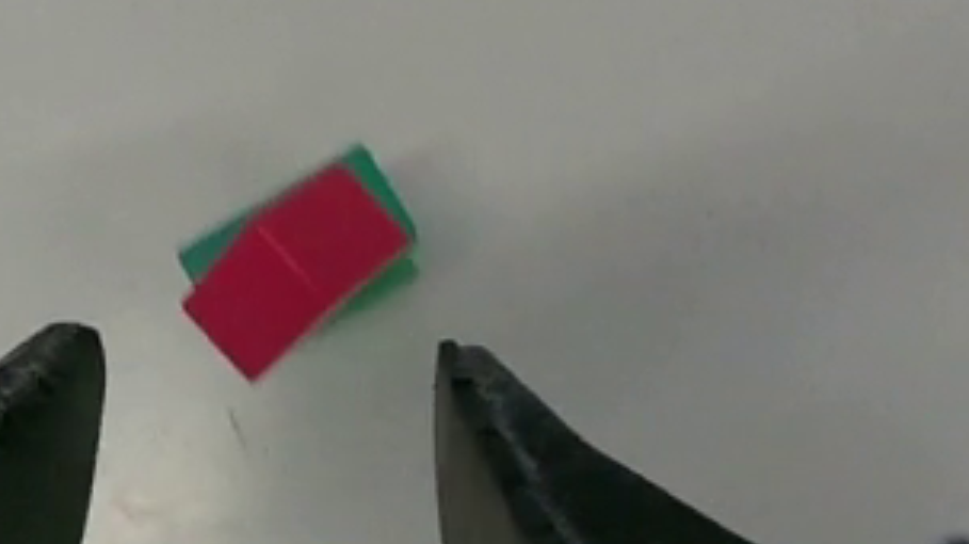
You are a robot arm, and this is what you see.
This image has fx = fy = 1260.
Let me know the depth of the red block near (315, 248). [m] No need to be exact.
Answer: 0.32 m
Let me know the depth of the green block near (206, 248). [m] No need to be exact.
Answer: 0.36 m
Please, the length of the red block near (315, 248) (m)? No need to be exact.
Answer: 0.06 m
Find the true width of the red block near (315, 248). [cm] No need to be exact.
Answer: 3 cm
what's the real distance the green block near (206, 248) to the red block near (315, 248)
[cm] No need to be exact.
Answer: 5 cm
